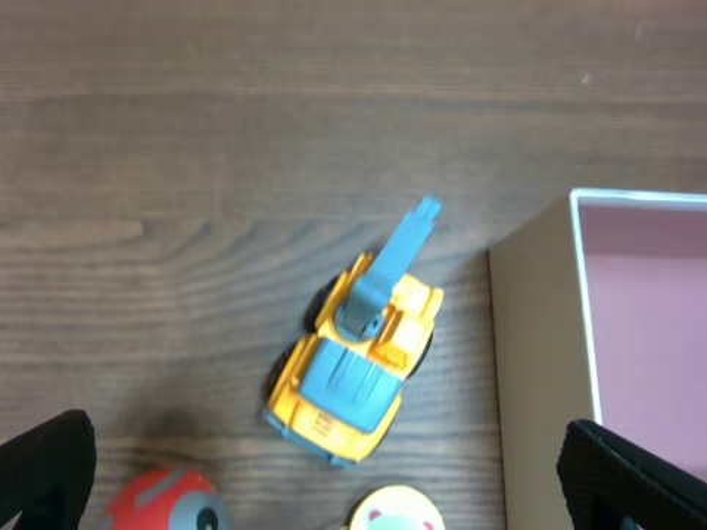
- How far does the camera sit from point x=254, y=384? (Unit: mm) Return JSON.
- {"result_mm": 265}
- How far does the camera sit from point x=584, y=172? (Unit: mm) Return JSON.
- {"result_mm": 331}
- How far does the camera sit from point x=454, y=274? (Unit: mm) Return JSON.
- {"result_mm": 299}
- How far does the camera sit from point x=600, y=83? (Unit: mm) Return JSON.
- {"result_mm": 353}
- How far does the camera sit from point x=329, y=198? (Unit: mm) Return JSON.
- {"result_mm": 301}
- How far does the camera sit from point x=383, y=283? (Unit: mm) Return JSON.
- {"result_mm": 207}
